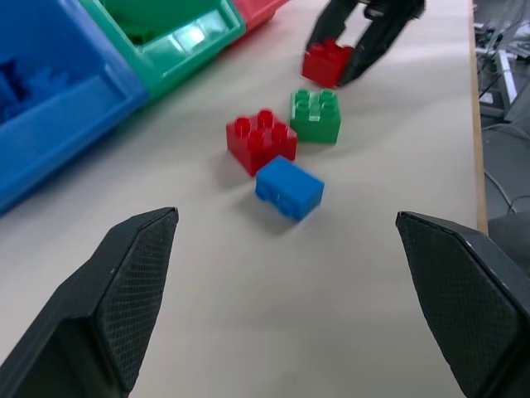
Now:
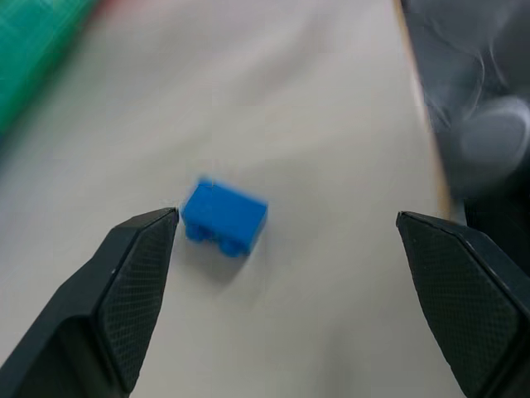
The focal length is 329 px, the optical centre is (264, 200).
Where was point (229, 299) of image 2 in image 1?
[277, 244]
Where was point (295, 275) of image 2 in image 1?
[335, 242]
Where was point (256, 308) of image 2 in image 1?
[297, 255]
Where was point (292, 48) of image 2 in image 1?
[374, 94]
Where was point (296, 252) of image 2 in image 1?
[341, 227]
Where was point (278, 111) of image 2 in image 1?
[351, 132]
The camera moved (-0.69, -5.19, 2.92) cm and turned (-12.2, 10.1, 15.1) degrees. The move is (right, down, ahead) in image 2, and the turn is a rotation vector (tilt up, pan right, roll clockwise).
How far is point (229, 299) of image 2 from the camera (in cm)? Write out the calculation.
Same point in image 1: (277, 244)
Lens distortion: small
With the camera's turn undone = (277, 244) rotated by (12.2, -10.1, -15.1) degrees = (221, 177)
Parallax in y = 177 − 299 = -122 px
Pixels from centre = 177 − 200 = -23 px
Depth = (focal length × move down − pixels from centre × move ahead) ÷ parallax = (329 × (-5.19) − (-23) × 2.92) ÷ (-122) = (-1707.51 − (-67.16)) ÷ (-122) = -1640.35 ÷ (-122) = 13.4 cm
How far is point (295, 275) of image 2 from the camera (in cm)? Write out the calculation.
Same point in image 1: (335, 242)
Lens distortion: small
With the camera's turn undone = (335, 242) rotated by (12.2, -10.1, -15.1) degrees = (276, 160)
Parallax in y = 160 − 275 = -115 px
Pixels from centre = 160 − 200 = -40 px
Depth = (focal length × move down − pixels from centre × move ahead) ÷ parallax = (329 × (-5.19) − (-40) × 2.92) ÷ (-115) = (-1707.51 − (-116.8)) ÷ (-115) = -1590.71 ÷ (-115) = 13.8 cm
